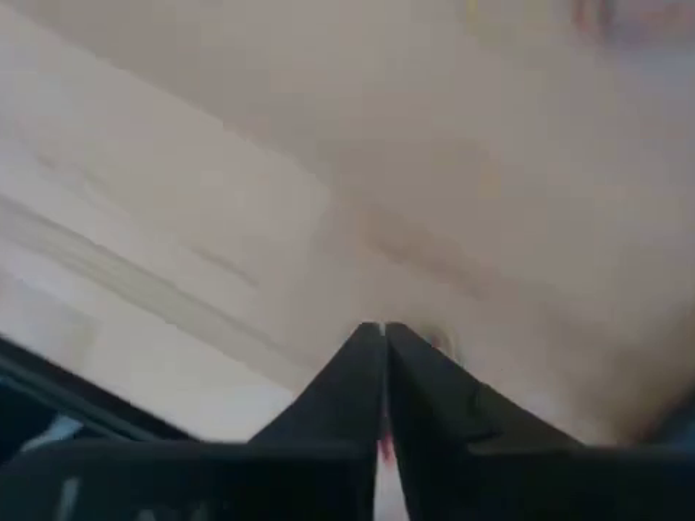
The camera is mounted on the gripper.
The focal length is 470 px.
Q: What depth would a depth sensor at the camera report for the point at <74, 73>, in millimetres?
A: Approx. 222 mm
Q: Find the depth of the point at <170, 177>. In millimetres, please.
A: Approx. 237 mm
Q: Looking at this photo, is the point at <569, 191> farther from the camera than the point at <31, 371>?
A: No
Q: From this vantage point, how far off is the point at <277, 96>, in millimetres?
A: Approx. 218 mm
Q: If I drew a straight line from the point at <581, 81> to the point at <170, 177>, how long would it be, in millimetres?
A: Approx. 197 mm
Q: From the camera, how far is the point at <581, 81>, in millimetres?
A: Approx. 204 mm
